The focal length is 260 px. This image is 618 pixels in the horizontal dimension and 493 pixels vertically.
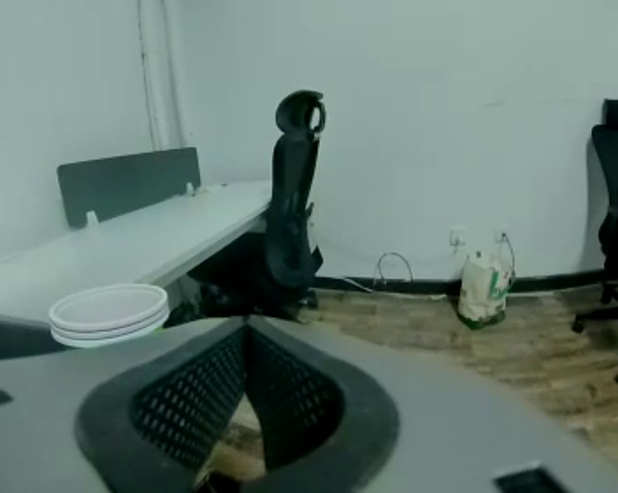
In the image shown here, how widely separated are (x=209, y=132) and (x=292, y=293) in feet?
3.580

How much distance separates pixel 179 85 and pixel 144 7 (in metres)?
0.496

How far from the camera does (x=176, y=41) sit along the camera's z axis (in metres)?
1.112

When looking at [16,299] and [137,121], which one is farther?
[137,121]

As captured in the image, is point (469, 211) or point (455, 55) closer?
point (455, 55)

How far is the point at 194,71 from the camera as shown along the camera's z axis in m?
1.286

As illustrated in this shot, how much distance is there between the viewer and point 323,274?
5.652ft

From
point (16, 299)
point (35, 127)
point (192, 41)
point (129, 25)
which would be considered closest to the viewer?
point (16, 299)

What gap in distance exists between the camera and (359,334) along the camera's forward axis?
138.0 centimetres

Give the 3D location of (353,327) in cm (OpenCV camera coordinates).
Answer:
(23.8, 42.4, 143.4)

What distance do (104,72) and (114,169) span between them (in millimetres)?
490

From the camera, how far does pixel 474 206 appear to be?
1.363 m

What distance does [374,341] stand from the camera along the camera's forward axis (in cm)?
132.7

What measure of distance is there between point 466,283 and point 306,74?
4.502 feet

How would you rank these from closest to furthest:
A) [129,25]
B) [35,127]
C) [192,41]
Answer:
[35,127], [129,25], [192,41]

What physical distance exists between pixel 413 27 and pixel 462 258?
4.137 feet

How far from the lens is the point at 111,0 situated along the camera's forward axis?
2.286 ft

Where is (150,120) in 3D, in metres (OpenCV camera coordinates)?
(-0.815, -0.640, 1.104)

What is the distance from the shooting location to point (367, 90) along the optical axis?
4.011 ft

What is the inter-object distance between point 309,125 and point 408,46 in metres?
0.732

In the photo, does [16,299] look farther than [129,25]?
No

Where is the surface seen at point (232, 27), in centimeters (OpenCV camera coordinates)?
(-39.4, -125.5, 115.1)

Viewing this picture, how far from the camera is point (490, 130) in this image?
3.893 ft
